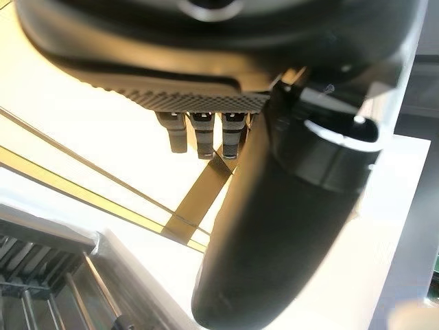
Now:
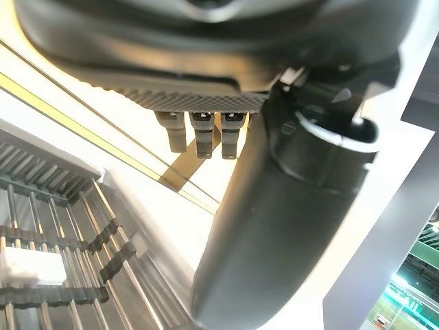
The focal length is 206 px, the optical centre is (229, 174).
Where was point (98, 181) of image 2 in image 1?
[91, 254]
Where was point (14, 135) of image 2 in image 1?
out of view
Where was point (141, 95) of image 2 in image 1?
on the gripper
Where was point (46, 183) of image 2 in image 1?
[18, 270]
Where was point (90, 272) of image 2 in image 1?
out of view
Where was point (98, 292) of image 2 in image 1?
out of view
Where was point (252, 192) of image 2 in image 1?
on the gripper
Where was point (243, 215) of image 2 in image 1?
on the gripper
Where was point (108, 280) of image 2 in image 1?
out of view
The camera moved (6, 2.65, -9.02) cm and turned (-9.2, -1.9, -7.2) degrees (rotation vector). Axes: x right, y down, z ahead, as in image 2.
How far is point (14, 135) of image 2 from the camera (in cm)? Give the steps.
Match in image 1: out of view, so can't triangulate
Estimated depth ≈ 29.9 cm
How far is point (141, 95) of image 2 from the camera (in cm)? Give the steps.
Match in image 1: it moves with the camera, so can't triangulate
Estimated depth ≈ 6.4 cm
